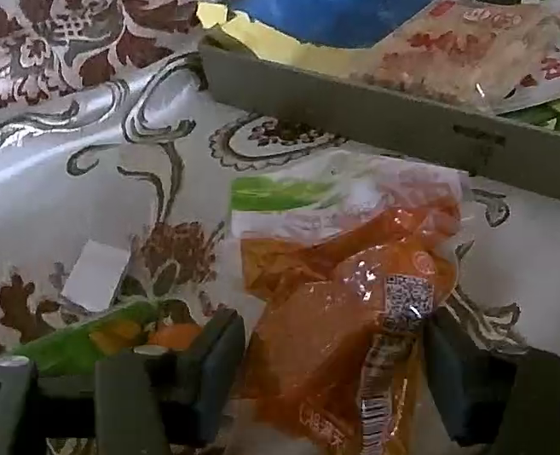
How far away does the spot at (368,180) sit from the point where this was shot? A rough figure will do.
The depth is 17cm.
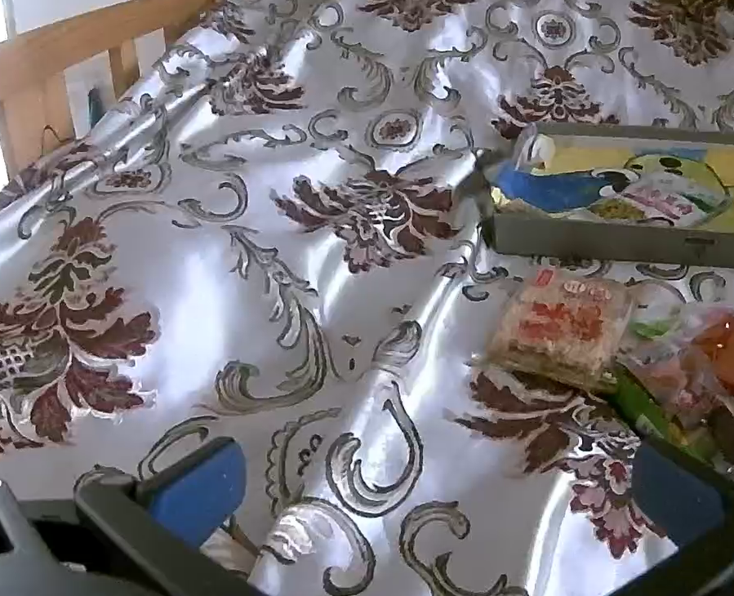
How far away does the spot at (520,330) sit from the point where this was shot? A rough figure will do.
The depth is 35cm.
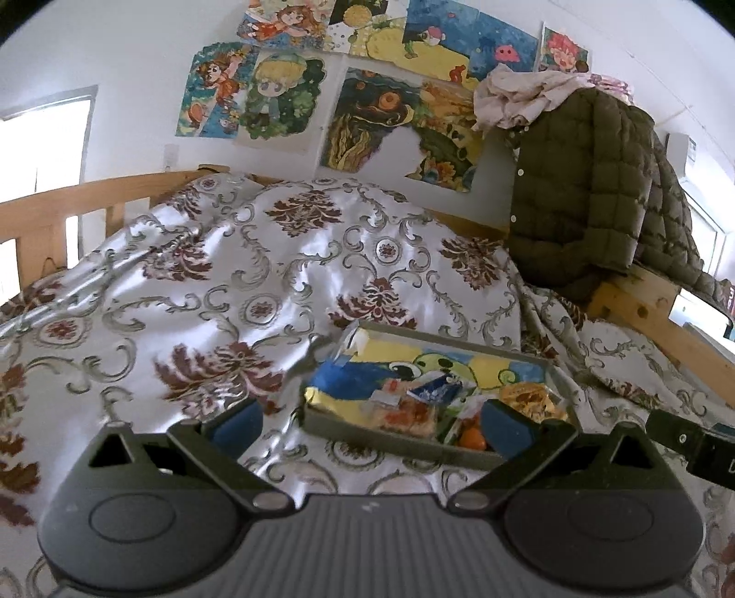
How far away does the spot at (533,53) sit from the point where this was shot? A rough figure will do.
The depth is 89cm.
